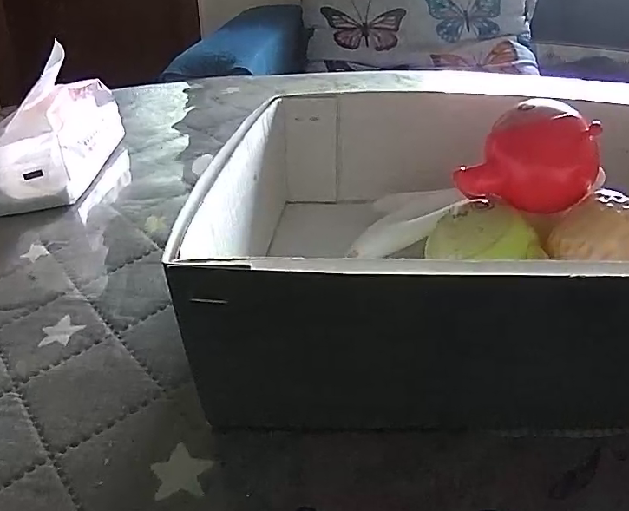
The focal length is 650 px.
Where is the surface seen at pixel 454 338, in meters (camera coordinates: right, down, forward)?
(0.043, 0.025, 0.192)

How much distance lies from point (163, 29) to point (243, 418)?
7.428 feet

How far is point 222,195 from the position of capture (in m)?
0.259

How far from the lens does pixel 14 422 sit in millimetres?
244

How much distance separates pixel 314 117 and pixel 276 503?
22.1 centimetres

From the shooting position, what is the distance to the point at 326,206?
1.230 feet

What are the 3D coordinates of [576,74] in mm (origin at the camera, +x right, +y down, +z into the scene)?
(738, -554, 1724)

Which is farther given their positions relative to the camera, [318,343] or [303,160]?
[303,160]

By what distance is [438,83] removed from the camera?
59.3 cm

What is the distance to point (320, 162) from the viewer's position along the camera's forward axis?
366mm

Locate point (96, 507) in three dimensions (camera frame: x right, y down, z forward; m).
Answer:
(-0.078, 0.084, 0.202)

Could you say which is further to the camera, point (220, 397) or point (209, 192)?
point (209, 192)

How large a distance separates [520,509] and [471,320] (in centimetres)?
6.4

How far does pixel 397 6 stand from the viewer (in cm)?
158.3

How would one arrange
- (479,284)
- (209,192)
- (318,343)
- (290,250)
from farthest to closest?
(290,250), (209,192), (318,343), (479,284)

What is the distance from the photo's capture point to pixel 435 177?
0.363 metres

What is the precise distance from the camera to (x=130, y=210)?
1.326 ft

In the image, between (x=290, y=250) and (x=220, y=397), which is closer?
(x=220, y=397)

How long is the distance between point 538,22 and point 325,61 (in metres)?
0.656

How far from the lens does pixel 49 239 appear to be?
0.385 m

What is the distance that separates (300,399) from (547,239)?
0.115 m

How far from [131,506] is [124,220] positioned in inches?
8.84

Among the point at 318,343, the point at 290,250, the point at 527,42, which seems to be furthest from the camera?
the point at 527,42
